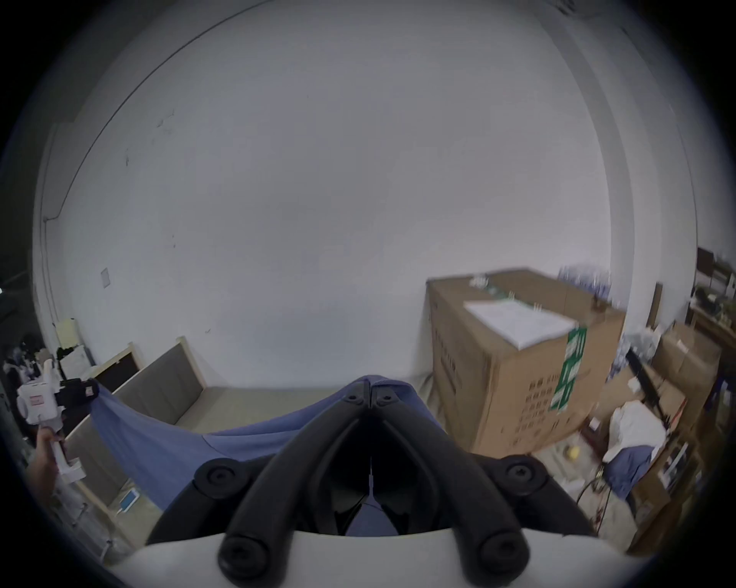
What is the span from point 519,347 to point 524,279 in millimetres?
554

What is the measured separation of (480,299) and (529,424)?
426 millimetres

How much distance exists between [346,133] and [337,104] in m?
0.17

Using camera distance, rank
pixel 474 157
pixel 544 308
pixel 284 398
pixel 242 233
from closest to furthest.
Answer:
pixel 544 308 → pixel 474 157 → pixel 242 233 → pixel 284 398

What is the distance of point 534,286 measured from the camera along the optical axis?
674 millimetres

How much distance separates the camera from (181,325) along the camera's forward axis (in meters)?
1.08

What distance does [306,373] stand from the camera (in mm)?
1100

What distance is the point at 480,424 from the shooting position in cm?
43.6

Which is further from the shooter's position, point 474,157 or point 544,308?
point 474,157

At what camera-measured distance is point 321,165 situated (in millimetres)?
836

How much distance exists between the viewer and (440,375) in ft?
2.93

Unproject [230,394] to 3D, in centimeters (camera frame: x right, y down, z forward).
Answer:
(-84.9, 62.1, 109.2)

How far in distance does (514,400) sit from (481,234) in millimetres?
739

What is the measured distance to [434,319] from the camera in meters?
0.93

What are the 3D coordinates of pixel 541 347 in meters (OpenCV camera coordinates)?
(0.380, 0.116, 0.369)

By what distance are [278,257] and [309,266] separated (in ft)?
0.52

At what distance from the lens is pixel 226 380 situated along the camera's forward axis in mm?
1159

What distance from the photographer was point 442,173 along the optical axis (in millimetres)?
828

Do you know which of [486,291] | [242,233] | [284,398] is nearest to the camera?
[486,291]

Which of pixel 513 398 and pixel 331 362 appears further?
pixel 331 362

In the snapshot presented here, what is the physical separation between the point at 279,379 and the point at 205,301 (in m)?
0.62

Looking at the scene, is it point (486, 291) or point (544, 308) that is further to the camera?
point (486, 291)

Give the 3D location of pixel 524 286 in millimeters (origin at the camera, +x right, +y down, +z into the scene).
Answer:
(598, -32, 694)
